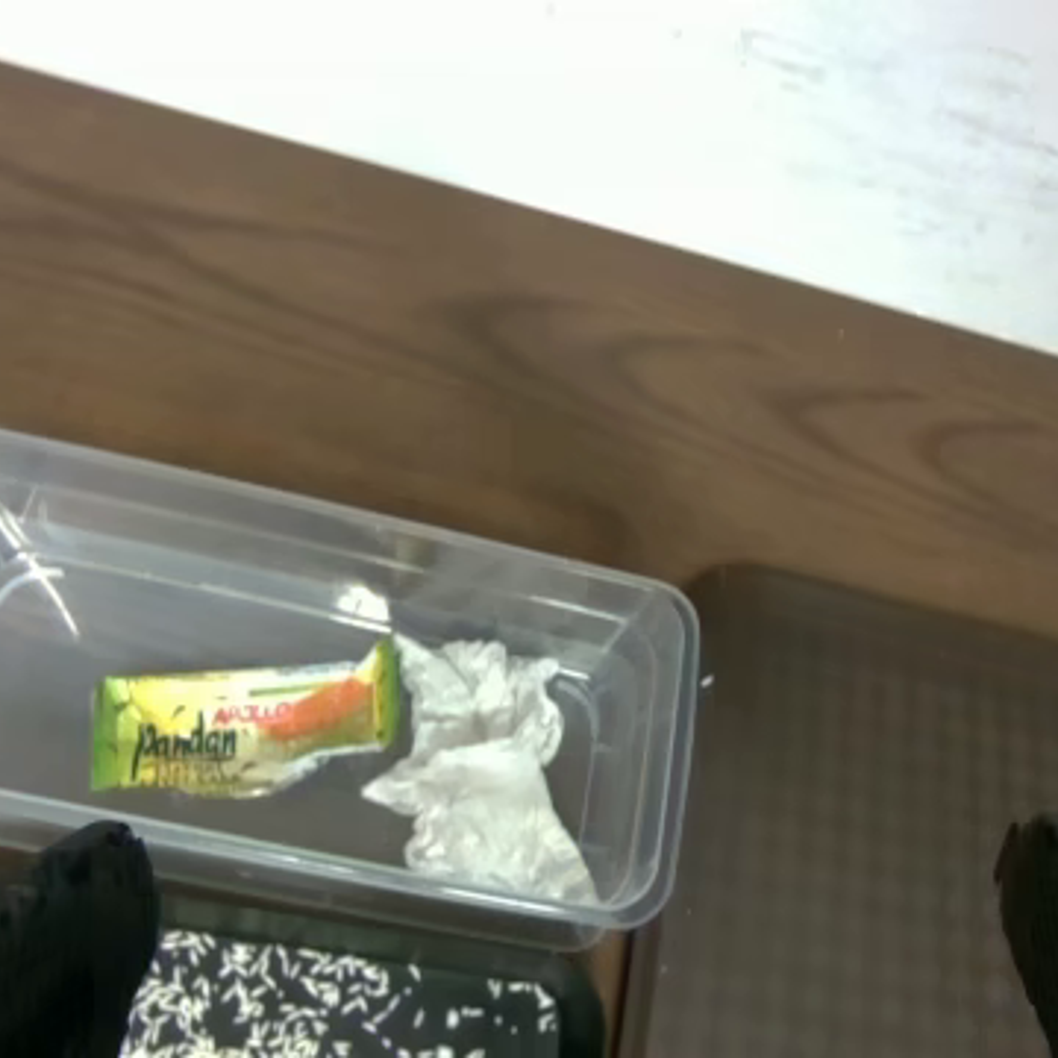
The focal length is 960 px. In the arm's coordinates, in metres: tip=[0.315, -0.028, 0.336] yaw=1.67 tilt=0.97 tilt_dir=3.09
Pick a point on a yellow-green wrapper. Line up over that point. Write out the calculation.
Yellow-green wrapper: at (227, 733)
Going straight down, the gripper lands at: (383, 1002)
Gap right in the picture ≈ -0.077 m
Gap up in the picture ≈ 0.104 m
Picture right, in the arm's axes = (cos(yaw), sin(yaw)) = (cos(1.67), sin(1.67)) = (-0.099, 0.995)
Picture up, in the arm's axes = (-sin(yaw), cos(yaw)) = (-0.995, -0.099)
Move = gap right × picture right + gap up × picture up = -0.077 × (-0.099, 0.995) + 0.104 × (-0.995, -0.099) = (-0.096, -0.087) m
New position = tip + move = (0.315, -0.028) + (-0.096, -0.087) = (0.219, -0.115) m
Distance to move = √((-0.096)² + (-0.087)²) = 0.130 m
Lined up before moving (within 0.02 m)? 0.130 ≥ 0.02, so no
